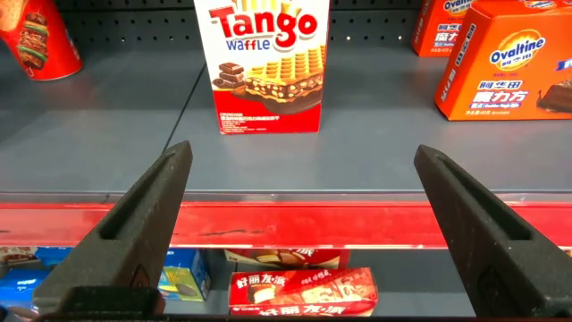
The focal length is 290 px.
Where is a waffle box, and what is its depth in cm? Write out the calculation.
Location: (262, 63)
Edge pixels: (207, 67), (324, 67)
Apparent span = 324 − 207 = 117 px
True span ≈ 10.1 cm
Distance = focal length × true span ÷ apparent span = 290 × 10.1 ÷ 117 = 25.0 cm
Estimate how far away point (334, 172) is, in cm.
25.1
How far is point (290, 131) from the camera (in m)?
0.292
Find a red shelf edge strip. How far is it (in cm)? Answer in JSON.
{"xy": [295, 224], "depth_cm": 24.0}
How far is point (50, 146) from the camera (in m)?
0.286
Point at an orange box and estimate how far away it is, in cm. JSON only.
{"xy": [505, 63], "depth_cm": 25.9}
